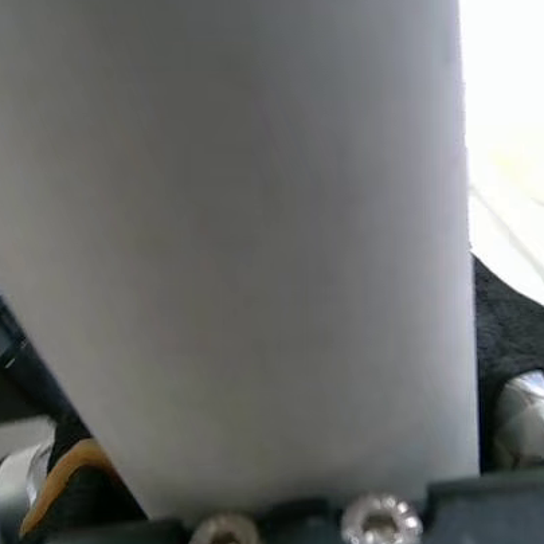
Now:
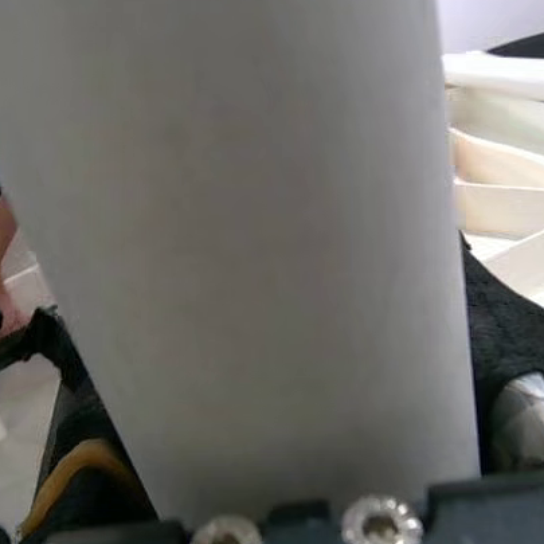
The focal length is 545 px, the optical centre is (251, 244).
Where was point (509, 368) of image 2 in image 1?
on the gripper
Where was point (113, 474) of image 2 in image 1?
on the gripper
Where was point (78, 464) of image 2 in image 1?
on the gripper
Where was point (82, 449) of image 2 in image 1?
on the gripper
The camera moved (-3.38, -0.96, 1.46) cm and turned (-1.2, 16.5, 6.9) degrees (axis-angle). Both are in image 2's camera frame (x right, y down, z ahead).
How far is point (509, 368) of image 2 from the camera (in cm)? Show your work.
In image 1: it moves with the camera, so can't triangulate
Depth ≈ 6.3 cm
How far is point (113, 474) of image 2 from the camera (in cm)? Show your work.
In image 1: it moves with the camera, so can't triangulate
Depth ≈ 6.5 cm
